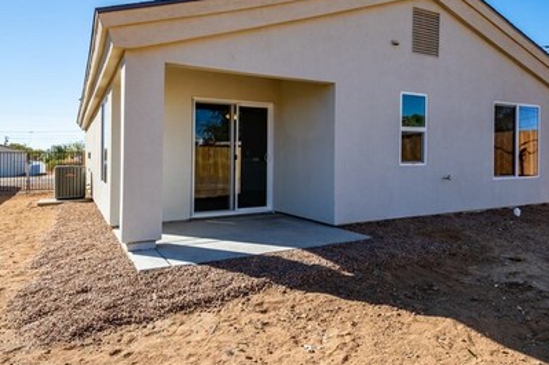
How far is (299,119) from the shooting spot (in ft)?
28.7

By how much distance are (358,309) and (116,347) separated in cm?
221

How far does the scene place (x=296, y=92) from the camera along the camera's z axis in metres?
8.80

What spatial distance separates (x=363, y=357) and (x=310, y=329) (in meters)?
0.65

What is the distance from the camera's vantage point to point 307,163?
8446mm

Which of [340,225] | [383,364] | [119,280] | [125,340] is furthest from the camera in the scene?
[340,225]

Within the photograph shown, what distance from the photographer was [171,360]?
339 centimetres

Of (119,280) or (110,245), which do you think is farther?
(110,245)

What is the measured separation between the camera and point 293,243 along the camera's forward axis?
655 cm

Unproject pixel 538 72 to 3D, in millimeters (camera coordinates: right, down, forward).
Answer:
(6698, -2794, 10033)

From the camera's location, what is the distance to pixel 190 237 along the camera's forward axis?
7.03m

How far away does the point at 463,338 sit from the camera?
350 cm

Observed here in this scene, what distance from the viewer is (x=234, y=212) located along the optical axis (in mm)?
9063

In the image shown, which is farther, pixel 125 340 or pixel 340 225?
pixel 340 225

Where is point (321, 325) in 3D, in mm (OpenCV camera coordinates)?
(443, 1325, 3868)

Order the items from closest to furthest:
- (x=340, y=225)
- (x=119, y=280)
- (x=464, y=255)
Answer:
(x=119, y=280), (x=464, y=255), (x=340, y=225)

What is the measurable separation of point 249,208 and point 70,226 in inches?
136

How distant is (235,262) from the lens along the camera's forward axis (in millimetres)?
5558

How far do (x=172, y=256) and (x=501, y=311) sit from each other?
13.4ft

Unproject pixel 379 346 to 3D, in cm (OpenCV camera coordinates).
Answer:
(88, 137, 344)

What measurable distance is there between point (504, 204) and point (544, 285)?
18.6 feet

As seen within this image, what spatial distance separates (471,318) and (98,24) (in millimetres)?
6390
